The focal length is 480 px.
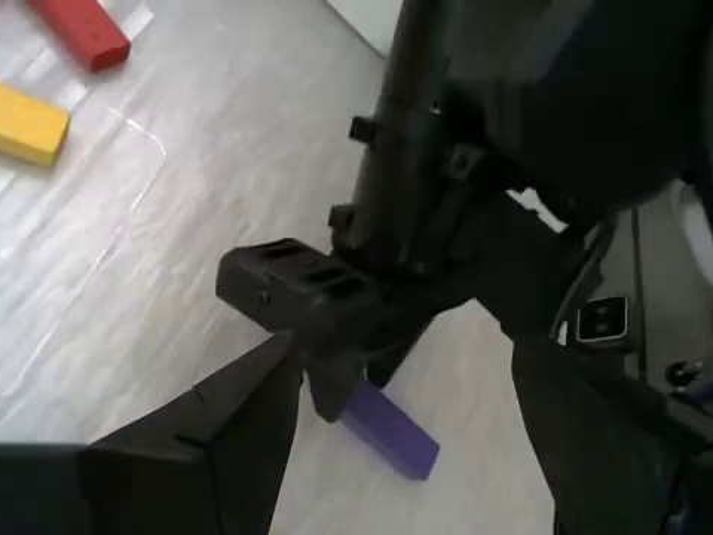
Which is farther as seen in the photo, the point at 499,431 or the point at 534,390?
the point at 499,431

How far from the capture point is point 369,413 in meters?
0.27

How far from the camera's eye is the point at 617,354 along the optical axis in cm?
40.2

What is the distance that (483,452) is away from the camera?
33.4cm

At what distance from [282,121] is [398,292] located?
17.1 cm

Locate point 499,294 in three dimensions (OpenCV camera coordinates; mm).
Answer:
(58, 11, 196)

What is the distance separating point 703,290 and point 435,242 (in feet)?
10.39

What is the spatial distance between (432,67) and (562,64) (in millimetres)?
74

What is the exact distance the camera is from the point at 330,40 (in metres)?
0.38

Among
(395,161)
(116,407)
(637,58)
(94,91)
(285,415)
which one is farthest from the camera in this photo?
(94,91)

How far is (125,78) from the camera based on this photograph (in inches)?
10.54

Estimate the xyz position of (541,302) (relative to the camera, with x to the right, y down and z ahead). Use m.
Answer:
(0.071, 0.014, 0.187)

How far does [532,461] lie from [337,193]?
24.5cm

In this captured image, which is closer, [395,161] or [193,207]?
[395,161]

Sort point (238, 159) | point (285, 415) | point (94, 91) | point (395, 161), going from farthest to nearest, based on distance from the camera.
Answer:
point (238, 159) > point (94, 91) > point (395, 161) > point (285, 415)

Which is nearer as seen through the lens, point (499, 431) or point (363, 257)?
point (363, 257)

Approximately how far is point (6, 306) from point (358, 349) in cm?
15.5

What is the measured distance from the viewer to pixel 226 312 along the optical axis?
0.850 ft

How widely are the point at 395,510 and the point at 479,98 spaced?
23.8 centimetres

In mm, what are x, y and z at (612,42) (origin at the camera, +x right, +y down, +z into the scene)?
(59, -51, 110)

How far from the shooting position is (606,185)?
129 mm

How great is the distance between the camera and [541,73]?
0.11 meters

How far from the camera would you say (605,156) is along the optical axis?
124 millimetres
